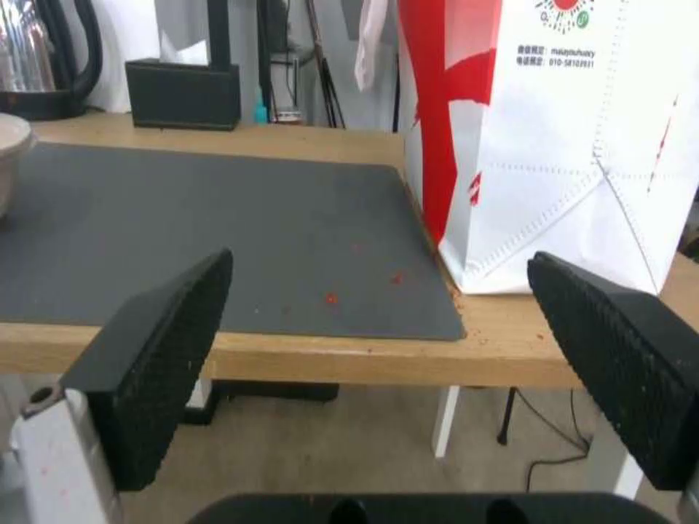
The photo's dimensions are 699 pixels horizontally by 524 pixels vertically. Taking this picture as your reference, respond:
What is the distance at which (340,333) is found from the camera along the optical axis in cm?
27.1

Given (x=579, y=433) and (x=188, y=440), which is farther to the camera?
(x=579, y=433)

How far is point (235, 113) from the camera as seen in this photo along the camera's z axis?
792 millimetres

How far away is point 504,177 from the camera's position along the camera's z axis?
295 millimetres

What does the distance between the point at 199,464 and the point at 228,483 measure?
11.7cm

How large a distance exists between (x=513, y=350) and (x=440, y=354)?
6.0cm

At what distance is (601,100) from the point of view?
0.27 m

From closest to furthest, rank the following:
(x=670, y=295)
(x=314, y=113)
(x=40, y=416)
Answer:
(x=40, y=416) < (x=670, y=295) < (x=314, y=113)

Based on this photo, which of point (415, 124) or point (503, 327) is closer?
point (503, 327)

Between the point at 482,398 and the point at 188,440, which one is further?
the point at 482,398

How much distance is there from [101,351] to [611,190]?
1.163 ft

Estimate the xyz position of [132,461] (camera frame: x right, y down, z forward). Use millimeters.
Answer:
(-43, 30, 69)

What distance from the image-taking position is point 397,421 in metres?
1.33

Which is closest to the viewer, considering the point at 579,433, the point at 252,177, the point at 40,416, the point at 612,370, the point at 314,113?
the point at 40,416

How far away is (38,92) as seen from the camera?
70.0 centimetres

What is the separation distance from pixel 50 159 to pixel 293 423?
96.7 centimetres

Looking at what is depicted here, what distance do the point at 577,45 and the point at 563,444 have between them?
4.622ft

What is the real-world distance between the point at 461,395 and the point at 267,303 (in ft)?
4.37

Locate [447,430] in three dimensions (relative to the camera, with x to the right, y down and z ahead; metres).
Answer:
(0.336, 0.439, 1.210)

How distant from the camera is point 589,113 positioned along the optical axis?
10.82 inches

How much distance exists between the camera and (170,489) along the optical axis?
3.460ft

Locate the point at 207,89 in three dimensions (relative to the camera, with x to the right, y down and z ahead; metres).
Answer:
(-0.301, -0.271, 0.742)

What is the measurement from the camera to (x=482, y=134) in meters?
0.29
